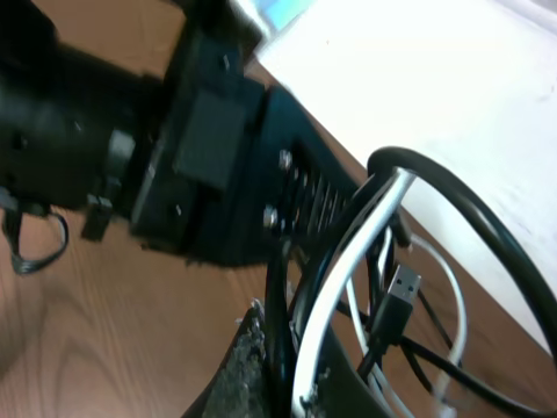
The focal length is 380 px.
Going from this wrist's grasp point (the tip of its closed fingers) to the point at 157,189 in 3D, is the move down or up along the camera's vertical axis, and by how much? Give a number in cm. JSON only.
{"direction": "up", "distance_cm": 3.9}

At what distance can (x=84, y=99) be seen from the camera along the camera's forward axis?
0.374ft

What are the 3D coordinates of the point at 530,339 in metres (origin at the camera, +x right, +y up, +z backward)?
(0.381, -0.197, -0.566)

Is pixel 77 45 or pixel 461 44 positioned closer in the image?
pixel 461 44

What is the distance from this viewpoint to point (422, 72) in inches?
21.66

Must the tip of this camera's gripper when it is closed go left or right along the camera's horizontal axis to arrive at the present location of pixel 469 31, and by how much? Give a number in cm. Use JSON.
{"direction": "right", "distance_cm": 24.1}

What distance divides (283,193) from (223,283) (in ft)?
1.49

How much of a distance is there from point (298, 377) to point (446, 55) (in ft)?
1.80

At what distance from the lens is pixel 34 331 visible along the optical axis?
491 millimetres

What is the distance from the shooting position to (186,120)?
102 mm

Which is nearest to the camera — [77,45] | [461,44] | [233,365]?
[233,365]

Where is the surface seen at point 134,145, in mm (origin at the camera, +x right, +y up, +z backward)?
(-45, 20, -117)

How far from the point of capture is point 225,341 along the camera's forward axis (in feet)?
1.68

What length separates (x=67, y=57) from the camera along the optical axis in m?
0.12

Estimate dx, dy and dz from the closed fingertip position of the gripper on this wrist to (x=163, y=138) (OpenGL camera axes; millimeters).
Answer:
(-31, 53, -7)

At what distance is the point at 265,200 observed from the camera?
12.8 cm

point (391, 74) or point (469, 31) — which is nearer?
point (469, 31)

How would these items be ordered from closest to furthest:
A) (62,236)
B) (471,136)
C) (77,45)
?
1. (471,136)
2. (62,236)
3. (77,45)

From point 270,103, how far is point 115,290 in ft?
1.62

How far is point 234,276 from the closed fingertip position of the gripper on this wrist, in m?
0.49

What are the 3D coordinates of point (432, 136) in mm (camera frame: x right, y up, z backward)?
(237, 112, -581)

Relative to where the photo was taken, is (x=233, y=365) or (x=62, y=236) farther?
(x=62, y=236)

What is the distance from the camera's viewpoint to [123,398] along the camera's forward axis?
1.500 ft

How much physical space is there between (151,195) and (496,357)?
605mm

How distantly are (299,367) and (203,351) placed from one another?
0.47 m

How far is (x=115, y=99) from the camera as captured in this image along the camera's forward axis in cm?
11.9

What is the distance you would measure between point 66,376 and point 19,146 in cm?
46.0
